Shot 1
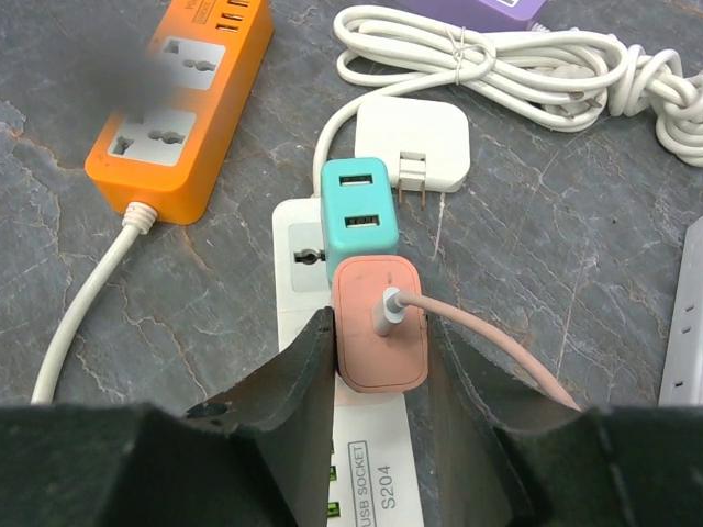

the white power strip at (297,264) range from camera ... 8.4 inches.
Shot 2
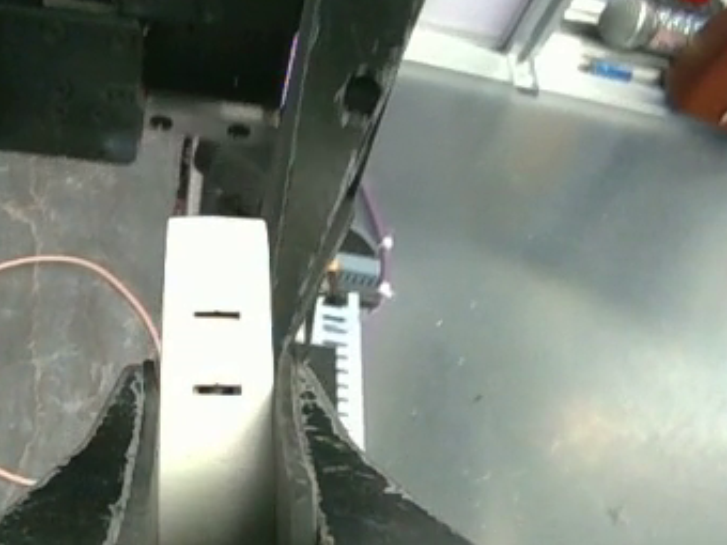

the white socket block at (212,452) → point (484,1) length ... 31.2 inches.
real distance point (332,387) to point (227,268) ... 18.7 inches.
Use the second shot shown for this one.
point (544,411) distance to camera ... 26.0 inches.
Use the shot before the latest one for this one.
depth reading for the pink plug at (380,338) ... 5.5 inches.
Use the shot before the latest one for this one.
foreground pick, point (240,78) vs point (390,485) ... Point (390,485).
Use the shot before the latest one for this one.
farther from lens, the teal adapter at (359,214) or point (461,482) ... The teal adapter at (359,214).
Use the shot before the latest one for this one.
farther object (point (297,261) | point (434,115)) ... Point (434,115).
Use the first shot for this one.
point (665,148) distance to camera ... 11.5 inches.
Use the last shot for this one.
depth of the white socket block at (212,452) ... 4.9 inches.
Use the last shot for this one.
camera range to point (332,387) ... 24.1 inches.
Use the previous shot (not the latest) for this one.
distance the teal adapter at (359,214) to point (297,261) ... 2.1 inches.
